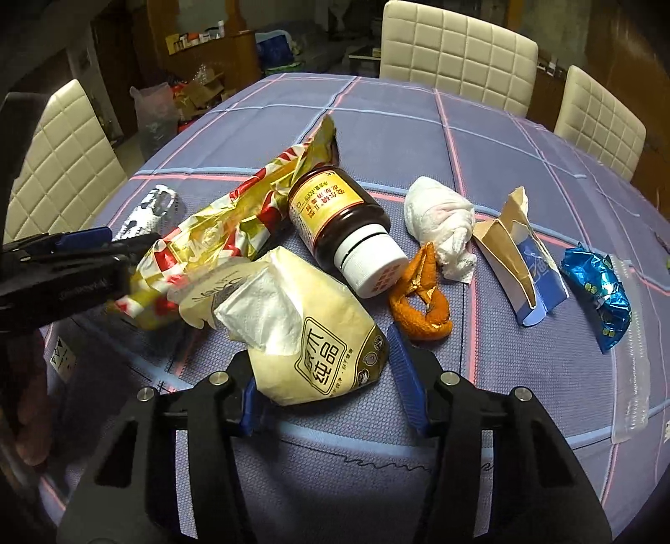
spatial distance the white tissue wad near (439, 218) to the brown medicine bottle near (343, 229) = 6.0 centimetres
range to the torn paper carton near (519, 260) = 12.2 centimetres
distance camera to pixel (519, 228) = 13.7 centimetres
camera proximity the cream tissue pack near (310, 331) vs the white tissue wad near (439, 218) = the cream tissue pack
